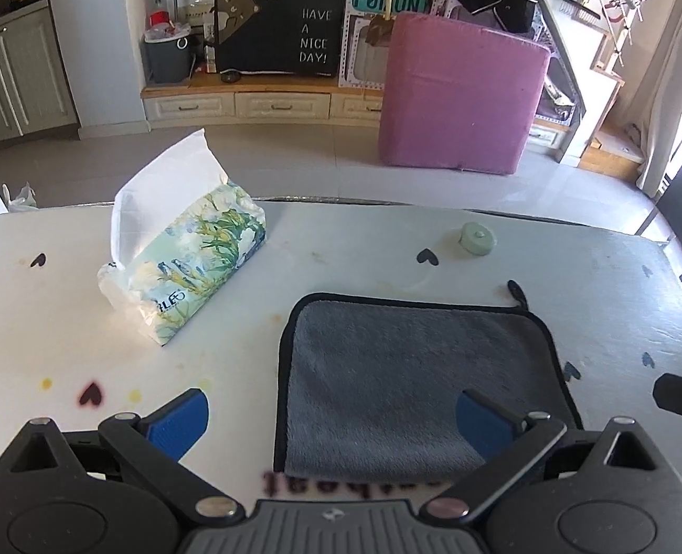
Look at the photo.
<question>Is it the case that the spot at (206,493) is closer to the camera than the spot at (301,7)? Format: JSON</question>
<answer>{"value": true}</answer>
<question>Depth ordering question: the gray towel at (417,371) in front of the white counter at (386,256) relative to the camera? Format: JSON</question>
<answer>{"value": true}</answer>
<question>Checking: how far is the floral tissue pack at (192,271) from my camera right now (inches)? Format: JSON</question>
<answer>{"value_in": 13.5}</answer>
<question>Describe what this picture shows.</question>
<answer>A gripper with blue pads reaches over a white table with heart markings, where a gray cloth with black edging, a floral tissue pack and a small pale green disc lie, with a pink seat and a wooden-topped cabinet in the background.</answer>
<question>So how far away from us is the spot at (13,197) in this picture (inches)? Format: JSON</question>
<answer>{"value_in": 58.2}</answer>
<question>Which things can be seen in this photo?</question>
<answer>In view are a gripper, a white table, a gray cloth, a floral tissue pack, a pale green disc, a pink seat, a black sign with white lettering, a dark bin, cabinets and a curtain.</answer>
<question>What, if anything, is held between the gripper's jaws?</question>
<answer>The gripper is not holding anything.</answer>
